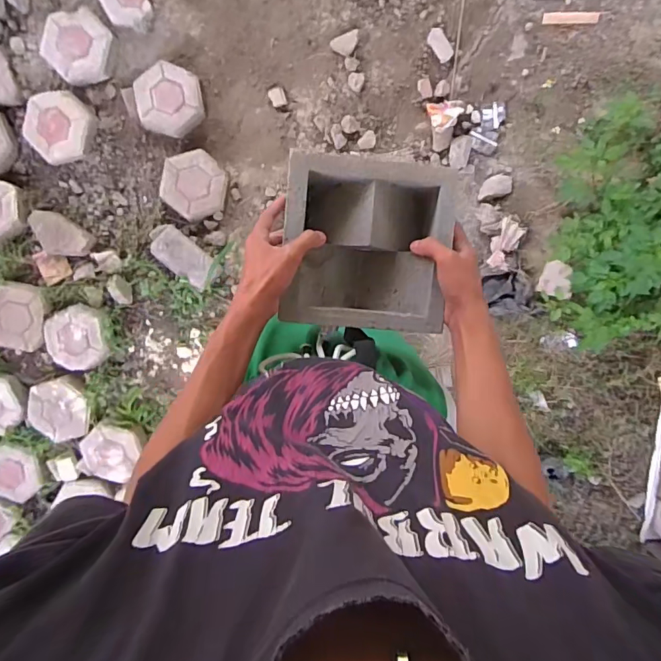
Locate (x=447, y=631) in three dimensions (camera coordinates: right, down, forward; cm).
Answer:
(4.4, 11.4, 17.7)

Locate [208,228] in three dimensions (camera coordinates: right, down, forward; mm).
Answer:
(-387, -324, 1479)

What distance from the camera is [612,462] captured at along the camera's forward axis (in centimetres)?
149.4

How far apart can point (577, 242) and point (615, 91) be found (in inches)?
20.45

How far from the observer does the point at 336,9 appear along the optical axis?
4.744 feet

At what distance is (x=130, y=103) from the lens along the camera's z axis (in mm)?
1427

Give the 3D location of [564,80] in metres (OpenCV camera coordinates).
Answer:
(0.737, -0.788, 1.447)

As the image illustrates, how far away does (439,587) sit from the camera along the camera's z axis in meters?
0.233

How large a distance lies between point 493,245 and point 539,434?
2.093ft

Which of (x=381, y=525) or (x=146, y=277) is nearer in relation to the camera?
(x=381, y=525)

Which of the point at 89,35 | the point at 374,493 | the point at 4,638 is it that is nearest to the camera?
the point at 4,638

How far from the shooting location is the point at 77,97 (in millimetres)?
1385

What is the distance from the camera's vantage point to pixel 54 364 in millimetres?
1473

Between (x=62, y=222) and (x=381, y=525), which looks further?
(x=62, y=222)

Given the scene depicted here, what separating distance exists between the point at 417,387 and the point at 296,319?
169 mm

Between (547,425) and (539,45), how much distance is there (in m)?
1.212

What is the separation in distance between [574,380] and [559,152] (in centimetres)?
71.9

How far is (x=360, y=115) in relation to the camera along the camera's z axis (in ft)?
4.886

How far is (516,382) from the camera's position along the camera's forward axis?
1505 millimetres

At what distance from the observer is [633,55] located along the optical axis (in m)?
1.386

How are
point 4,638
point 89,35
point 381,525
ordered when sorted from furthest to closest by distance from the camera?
point 89,35
point 381,525
point 4,638

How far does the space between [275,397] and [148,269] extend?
1.184 metres

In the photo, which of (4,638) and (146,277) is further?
(146,277)
